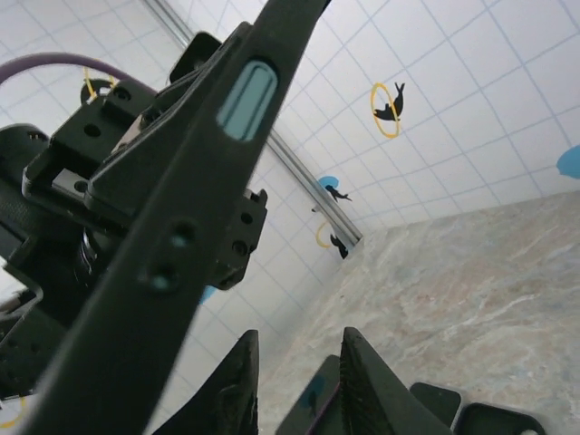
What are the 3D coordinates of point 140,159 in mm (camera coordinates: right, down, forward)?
(-56, -21, 129)

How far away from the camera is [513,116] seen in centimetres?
49.9

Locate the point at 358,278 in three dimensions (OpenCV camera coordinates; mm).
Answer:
(135, 127, 741)

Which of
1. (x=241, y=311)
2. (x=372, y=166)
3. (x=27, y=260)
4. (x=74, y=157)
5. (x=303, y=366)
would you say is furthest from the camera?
(x=241, y=311)

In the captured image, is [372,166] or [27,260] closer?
[27,260]

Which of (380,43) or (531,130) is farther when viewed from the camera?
(380,43)

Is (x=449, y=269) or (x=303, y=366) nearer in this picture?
(x=449, y=269)

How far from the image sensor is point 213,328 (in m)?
0.782

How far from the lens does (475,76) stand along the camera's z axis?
49.6cm

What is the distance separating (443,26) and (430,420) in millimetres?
548

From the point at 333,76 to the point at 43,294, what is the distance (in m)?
0.593

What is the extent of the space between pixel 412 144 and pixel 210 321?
1.829ft

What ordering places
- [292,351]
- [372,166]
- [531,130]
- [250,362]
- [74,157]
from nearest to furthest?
1. [250,362]
2. [74,157]
3. [531,130]
4. [292,351]
5. [372,166]

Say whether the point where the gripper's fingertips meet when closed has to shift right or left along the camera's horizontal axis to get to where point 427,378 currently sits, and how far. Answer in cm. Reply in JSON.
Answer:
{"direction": "right", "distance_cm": 15.5}

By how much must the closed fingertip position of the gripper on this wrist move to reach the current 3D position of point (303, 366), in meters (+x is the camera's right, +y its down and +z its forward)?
(0.015, 0.225, 0.525)

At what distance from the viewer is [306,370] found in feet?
1.975

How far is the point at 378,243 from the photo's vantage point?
2.675 feet

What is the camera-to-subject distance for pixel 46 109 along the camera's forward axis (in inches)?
27.87

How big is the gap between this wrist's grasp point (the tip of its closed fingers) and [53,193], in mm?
121

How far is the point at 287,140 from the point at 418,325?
0.561 meters

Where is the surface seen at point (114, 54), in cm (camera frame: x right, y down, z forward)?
(-39.8, -36.3, 78.1)

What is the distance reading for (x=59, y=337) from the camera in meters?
0.207

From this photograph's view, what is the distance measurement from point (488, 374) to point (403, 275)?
0.276m

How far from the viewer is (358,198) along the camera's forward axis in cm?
86.9

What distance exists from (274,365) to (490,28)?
65.5 cm

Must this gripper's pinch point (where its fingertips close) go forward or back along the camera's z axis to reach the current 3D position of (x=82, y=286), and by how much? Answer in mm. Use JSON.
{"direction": "forward", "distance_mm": 123}

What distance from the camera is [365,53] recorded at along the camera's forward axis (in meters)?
0.587
